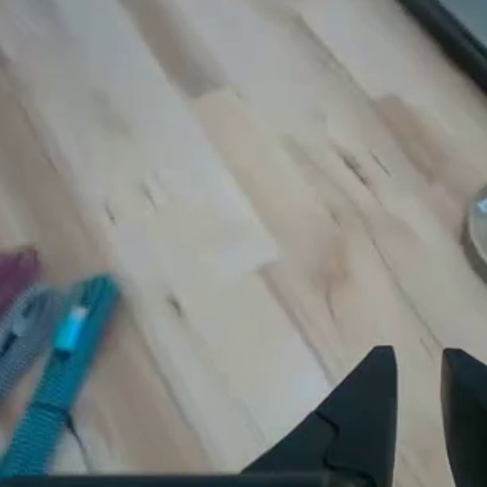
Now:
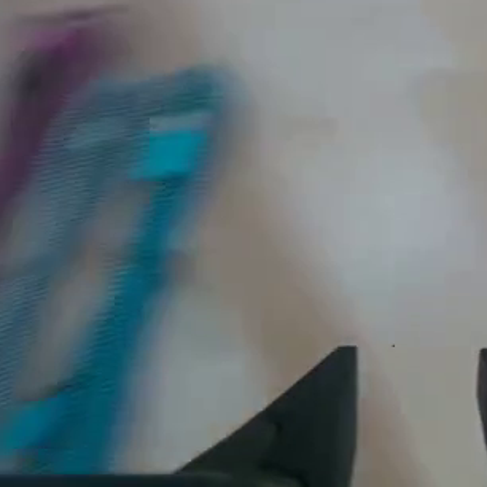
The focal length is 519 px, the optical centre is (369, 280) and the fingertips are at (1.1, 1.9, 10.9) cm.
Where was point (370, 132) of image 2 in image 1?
[221, 306]
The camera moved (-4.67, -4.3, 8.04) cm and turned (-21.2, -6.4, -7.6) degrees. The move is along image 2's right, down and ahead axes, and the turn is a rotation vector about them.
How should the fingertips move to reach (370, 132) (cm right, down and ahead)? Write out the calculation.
Same point in image 1: (221, 306)
Lens distortion: small
Without the rotation = (221, 306) rotated by (21.2, 6.4, 7.6) degrees = (287, 93)
Disparity in x = 287 - 370 = -83 px
Pixels from centre = 287 - 369 = -82 px
Depth = (focal length * move right - pixels from centre * move ahead) / disparity = (519 * (-4.67) - (-82) * 8.04) / (-83) = (-2423.73 - (-659.28)) / (-83) = -1764.45 / (-83) = 21.3 cm
Right of the camera = (x - centre x) * depth / focal length = (370 - 369) * 21.3 / 519 = 0.0 cm
Down from the camera = (y - centre y) * depth / focal length = (132 - 280) * 21.3 / 519 = -6.1 cm
Offset = (right, down, depth) - fingertips = (0.0, -6.1, 21.3) - (1.1, 1.9, 10.9) = (-1.1, -8.0, 10.4) cm
Between the fingers? no
